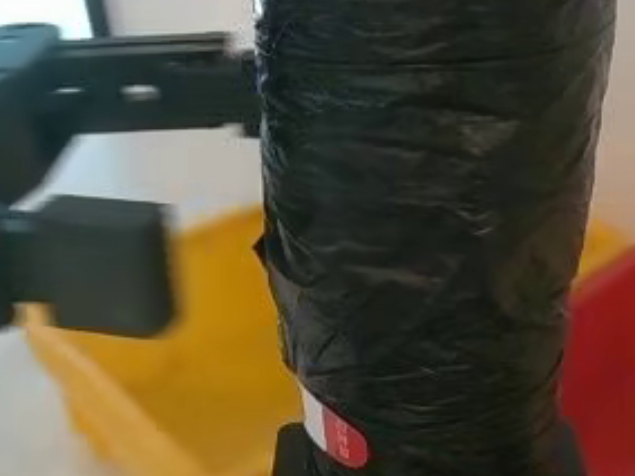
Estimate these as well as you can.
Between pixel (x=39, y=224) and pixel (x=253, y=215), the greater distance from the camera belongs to pixel (x=253, y=215).
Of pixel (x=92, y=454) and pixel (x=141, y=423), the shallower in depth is pixel (x=141, y=423).
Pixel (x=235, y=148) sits 72.0 centimetres from the camera.
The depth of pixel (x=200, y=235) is 46.2 centimetres.
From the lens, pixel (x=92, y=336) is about 44.2 centimetres away.
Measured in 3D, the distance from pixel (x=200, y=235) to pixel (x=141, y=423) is 14.9 centimetres.
